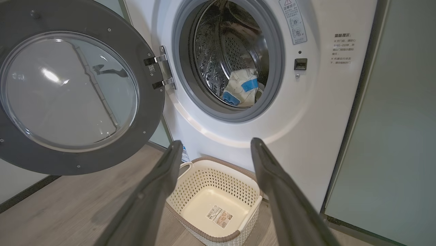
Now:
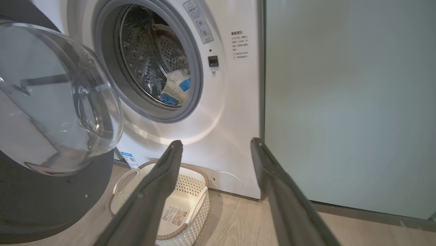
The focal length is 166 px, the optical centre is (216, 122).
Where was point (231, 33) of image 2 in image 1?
[334, 35]
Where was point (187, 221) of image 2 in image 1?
[240, 229]
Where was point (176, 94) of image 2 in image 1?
[238, 94]
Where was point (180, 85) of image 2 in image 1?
[242, 85]
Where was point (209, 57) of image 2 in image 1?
[296, 59]
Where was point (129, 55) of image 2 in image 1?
[197, 50]
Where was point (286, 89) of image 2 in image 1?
[392, 105]
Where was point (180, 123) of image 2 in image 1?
[243, 124]
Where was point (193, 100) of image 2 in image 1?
[265, 102]
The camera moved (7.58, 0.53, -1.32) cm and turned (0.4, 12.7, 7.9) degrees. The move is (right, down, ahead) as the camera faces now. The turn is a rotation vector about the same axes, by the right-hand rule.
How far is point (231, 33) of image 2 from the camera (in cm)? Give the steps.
Match in image 1: (334, 35)
Lens distortion: too large to triangulate
Depth ≈ 28.7 cm
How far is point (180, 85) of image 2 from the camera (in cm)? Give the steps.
Match in image 1: (242, 85)
Lens distortion: small
With the camera's turn undone = (242, 85) rotated by (-0.4, -12.7, -7.9) degrees = (200, 86)
Parallax in x = 200 − 180 = 20 px
Pixels from centre = 200 − 216 = -16 px
Depth = (focal length × move right − pixels from centre × move ahead) ÷ parallax = (166 × 7.58 − (-16) × (-1.32)) ÷ 20 = (1258.28 − 21.12) ÷ 20 = 1237.16 ÷ 20 = 61.9 cm
